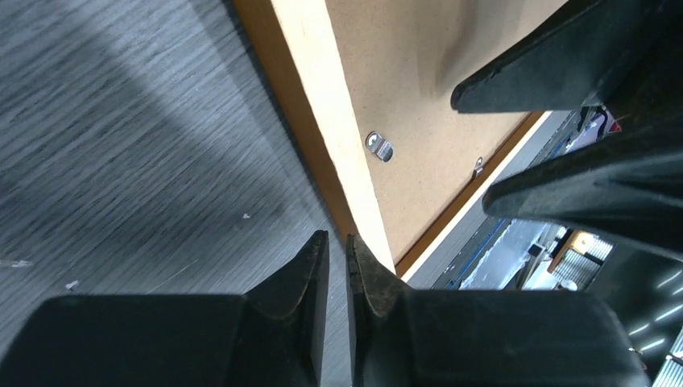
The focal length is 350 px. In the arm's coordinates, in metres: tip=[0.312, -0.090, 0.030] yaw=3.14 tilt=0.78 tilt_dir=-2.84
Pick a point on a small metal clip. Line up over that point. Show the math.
Small metal clip: at (380, 147)
Spot straight below the gripper: (308, 216)
Error right in the image ≈ 0.038 m
Error up in the image ≈ 0.026 m
Image right, in the arm's axes = (cos(yaw), sin(yaw)) = (cos(3.14), sin(3.14)) = (-1.000, 0.002)
Image up, in the arm's axes = (-sin(yaw), cos(yaw)) = (-0.002, -1.000)
Move = error right * image right + error up * image up = 0.038 * (-1.000, 0.002) + 0.026 * (-0.002, -1.000) = (-0.038, -0.026) m
Target = tip + move = (0.312, -0.090) + (-0.038, -0.026) = (0.274, -0.116) m
Length of the move = sqrt((-0.038)^2 + (-0.026)^2) = 0.046 m
Already lined up (within 0.02 m)? 0.046 >= 0.02, so no
